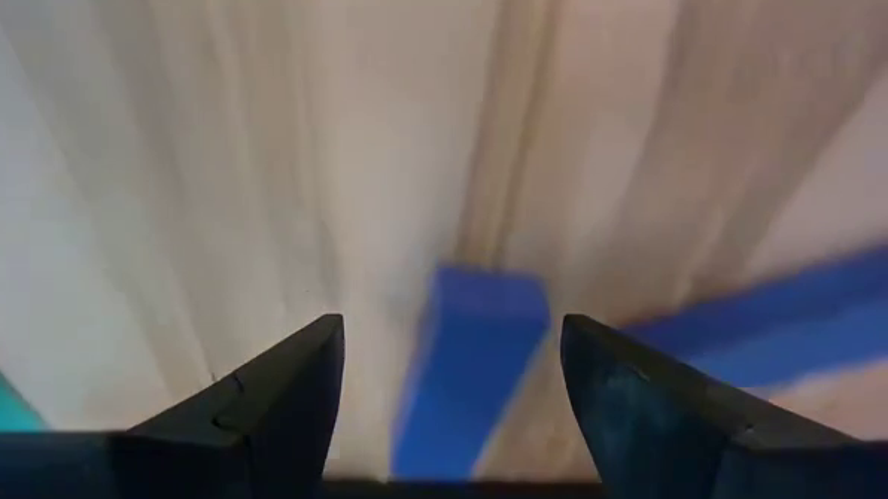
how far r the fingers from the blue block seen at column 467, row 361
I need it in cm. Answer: 1.5 centimeters
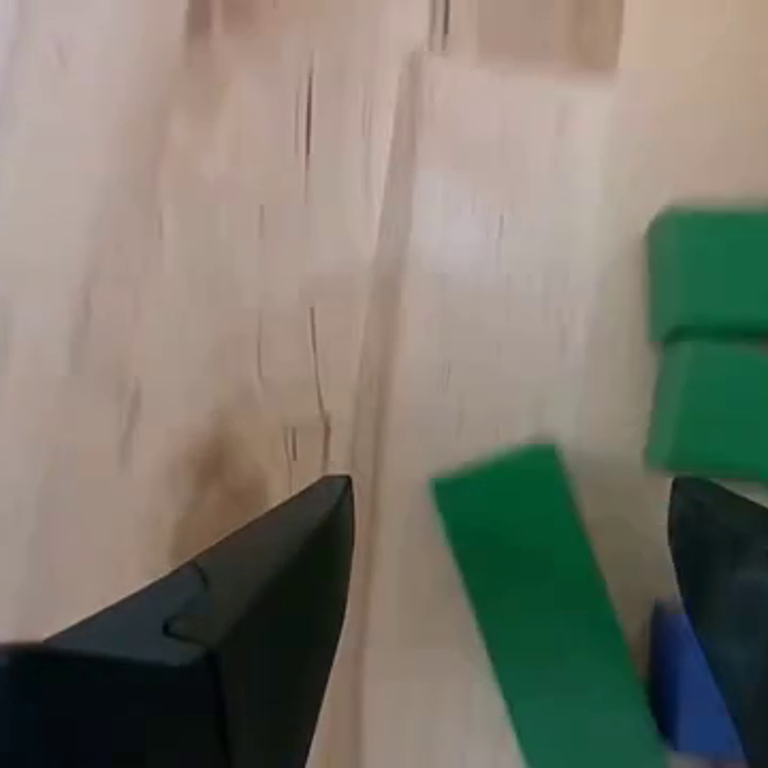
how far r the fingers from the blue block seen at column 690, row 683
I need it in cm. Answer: 5.0 centimeters
